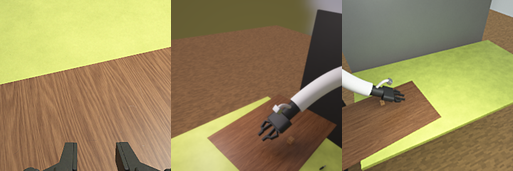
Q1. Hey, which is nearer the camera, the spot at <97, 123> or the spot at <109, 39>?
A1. spot at <97, 123>

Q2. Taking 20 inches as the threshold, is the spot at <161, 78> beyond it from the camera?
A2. nope

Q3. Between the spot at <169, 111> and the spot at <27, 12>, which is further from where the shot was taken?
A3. spot at <27, 12>

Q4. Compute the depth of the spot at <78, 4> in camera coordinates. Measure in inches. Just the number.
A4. 14.5

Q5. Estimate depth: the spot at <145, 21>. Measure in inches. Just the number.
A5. 13.1

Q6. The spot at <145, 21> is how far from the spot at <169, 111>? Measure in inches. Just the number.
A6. 6.8

